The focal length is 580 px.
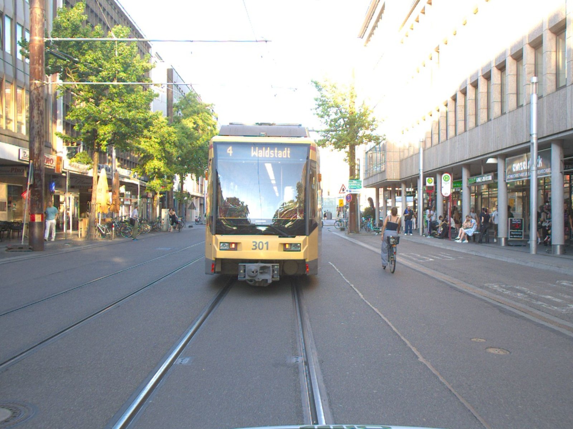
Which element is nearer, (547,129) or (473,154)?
(547,129)

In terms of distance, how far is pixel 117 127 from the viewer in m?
28.5

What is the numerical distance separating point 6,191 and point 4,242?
395 centimetres

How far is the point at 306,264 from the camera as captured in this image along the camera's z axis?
11.8 meters

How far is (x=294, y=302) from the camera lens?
10.0 meters

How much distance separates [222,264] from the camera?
11238 mm

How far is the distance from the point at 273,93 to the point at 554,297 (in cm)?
1570

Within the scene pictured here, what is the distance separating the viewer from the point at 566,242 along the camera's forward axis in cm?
2100

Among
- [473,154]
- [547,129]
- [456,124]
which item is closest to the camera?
[547,129]

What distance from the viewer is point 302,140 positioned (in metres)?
11.4

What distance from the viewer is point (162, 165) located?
4166cm

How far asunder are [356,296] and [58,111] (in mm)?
29536

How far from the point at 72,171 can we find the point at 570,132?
2354cm

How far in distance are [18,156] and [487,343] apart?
22319 millimetres

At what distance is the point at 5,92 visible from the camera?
30.1m

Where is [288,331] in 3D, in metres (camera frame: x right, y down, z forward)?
(0.03, 1.46, 7.53)

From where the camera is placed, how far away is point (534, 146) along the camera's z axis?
19967mm

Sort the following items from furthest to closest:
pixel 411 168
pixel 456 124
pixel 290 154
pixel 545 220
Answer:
pixel 411 168, pixel 456 124, pixel 545 220, pixel 290 154

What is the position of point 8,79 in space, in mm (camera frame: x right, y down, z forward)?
(-13647, -6335, 29128)

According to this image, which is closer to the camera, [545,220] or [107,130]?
[545,220]

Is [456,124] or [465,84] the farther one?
[456,124]

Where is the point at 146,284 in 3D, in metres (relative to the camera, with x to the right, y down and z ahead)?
(-3.09, 1.47, 12.95)

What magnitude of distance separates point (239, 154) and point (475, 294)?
5.49 meters
